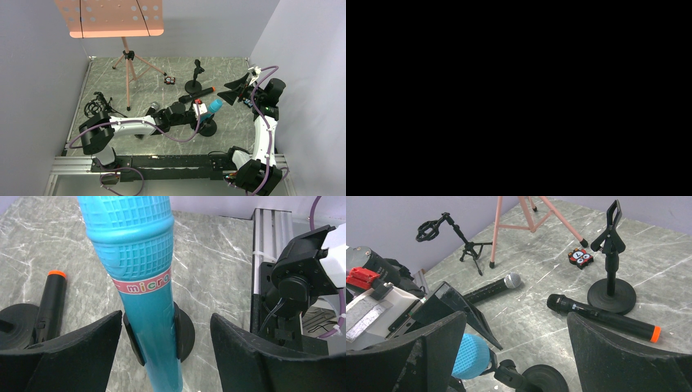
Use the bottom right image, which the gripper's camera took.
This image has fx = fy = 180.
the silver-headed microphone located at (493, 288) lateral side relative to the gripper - left
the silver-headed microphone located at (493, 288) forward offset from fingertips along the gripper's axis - 29.6cm
